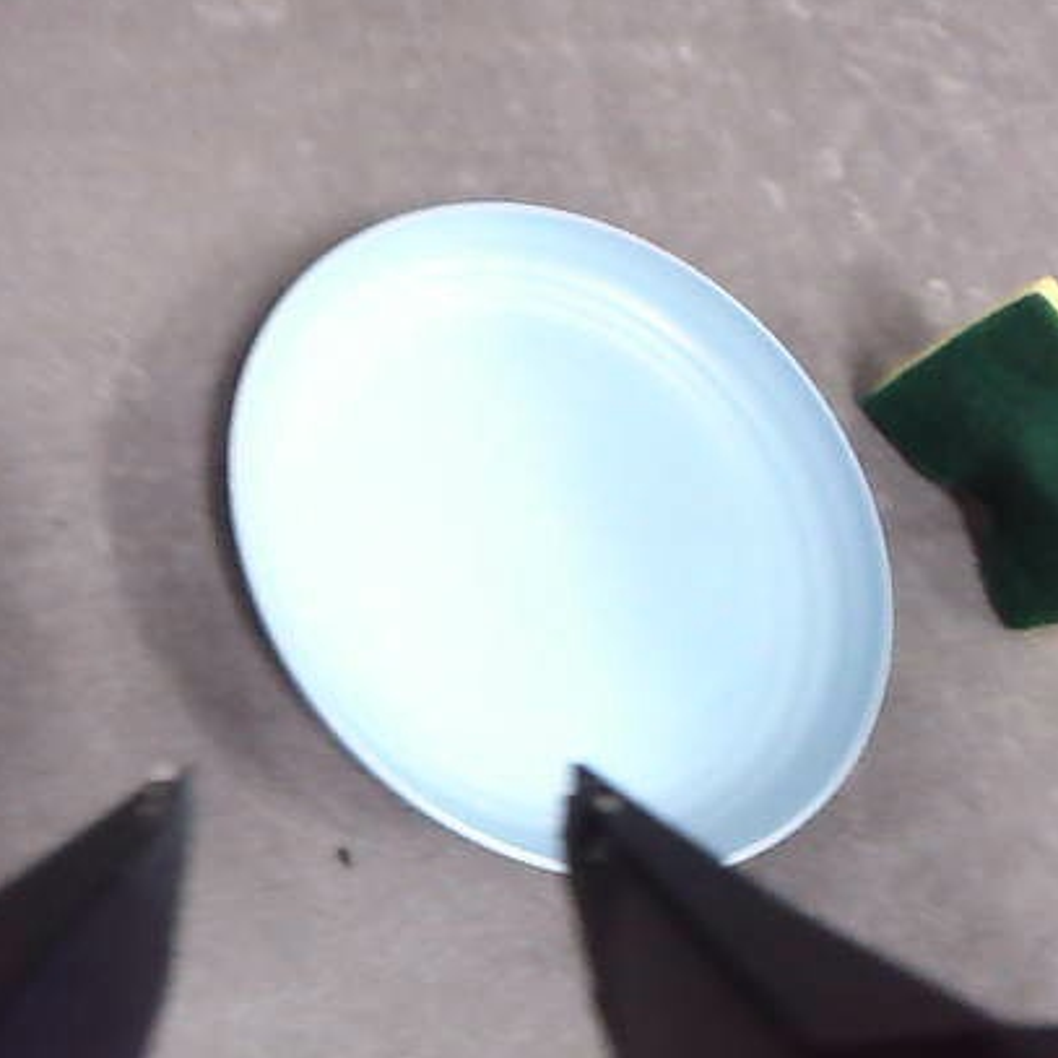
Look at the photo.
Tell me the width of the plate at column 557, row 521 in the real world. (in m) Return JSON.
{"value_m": 0.201}
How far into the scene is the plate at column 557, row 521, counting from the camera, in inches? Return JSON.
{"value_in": 13.7}
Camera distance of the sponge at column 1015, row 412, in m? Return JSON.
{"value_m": 0.385}
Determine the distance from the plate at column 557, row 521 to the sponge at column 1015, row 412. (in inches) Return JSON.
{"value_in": 6.4}
